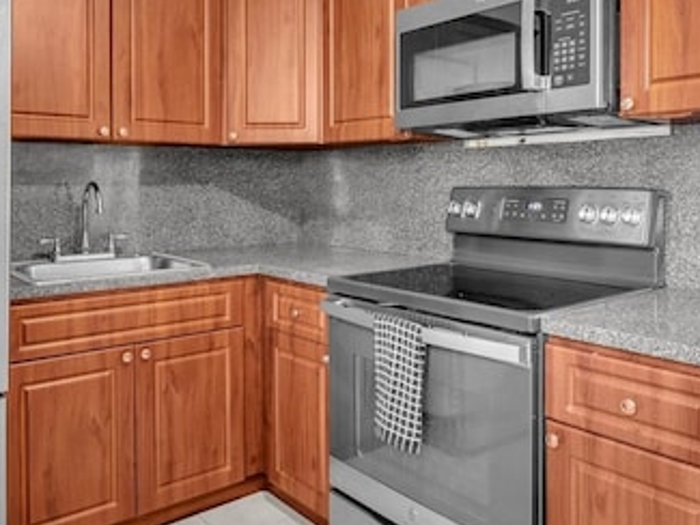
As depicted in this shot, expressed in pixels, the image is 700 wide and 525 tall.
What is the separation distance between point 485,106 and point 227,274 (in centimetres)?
111

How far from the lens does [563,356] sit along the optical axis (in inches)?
61.2

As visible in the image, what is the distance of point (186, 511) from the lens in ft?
8.53

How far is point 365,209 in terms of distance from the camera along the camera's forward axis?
3.13 metres

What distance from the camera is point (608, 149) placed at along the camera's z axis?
6.92 ft

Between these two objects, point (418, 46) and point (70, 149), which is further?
point (70, 149)

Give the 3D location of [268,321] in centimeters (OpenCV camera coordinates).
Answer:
(-30, 21, 260)

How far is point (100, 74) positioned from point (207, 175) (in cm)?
76

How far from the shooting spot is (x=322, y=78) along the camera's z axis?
2.76 metres

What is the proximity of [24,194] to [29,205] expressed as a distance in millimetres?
44

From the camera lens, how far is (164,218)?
3011mm

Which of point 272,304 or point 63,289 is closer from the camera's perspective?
point 63,289

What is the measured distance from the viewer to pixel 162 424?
2453mm

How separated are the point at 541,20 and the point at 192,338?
158cm

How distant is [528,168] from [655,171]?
47 cm

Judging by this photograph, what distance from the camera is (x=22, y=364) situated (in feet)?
7.02

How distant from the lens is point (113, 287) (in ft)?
7.43

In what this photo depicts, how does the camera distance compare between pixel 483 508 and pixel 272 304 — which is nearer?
pixel 483 508

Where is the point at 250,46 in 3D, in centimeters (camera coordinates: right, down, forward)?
(-41, -91, 279)

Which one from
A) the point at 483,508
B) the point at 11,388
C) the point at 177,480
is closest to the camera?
the point at 483,508

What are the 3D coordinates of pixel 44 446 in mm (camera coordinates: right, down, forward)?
(-952, 565, 2213)

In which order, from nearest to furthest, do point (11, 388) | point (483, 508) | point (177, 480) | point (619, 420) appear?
point (619, 420) < point (483, 508) < point (11, 388) < point (177, 480)

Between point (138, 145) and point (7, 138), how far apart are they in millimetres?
1128
